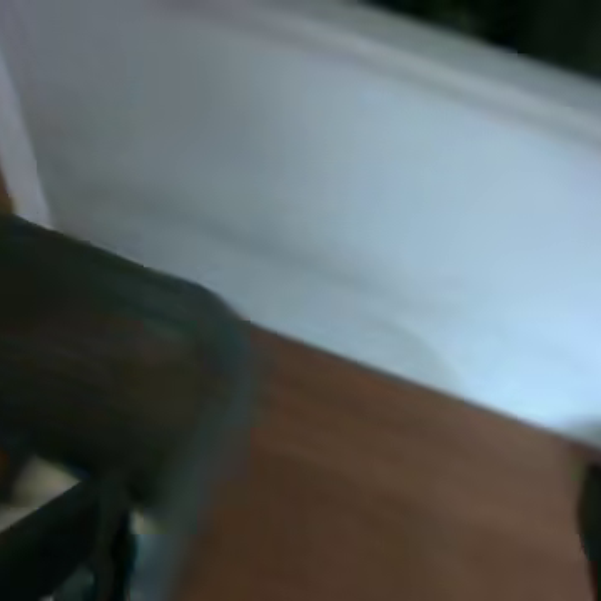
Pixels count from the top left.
[request] Estimate how far the dark basket located at (74, 334) sits to the left or right of the gripper tips. A rough figure will do. Write numbers in words.
[reply] Left twenty-one centimetres.
[request] After going 46 centimetres forward, am I still short of the dark basket located at (74, 334)?
[reply] No.
